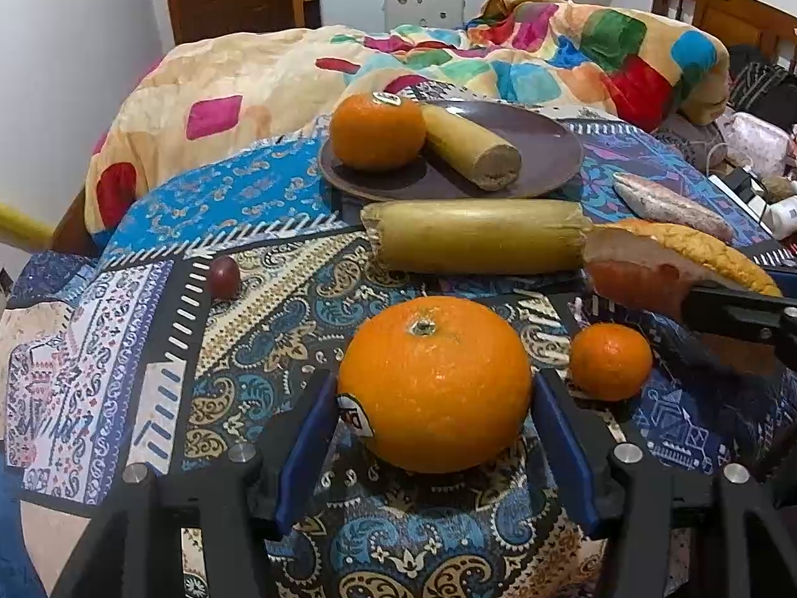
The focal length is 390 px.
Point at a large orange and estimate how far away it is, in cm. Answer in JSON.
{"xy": [434, 382], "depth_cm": 9.9}
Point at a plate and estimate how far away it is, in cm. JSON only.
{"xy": [537, 147], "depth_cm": 29.0}
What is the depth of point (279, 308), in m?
0.185
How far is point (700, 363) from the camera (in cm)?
15.0
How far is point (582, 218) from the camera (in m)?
0.179
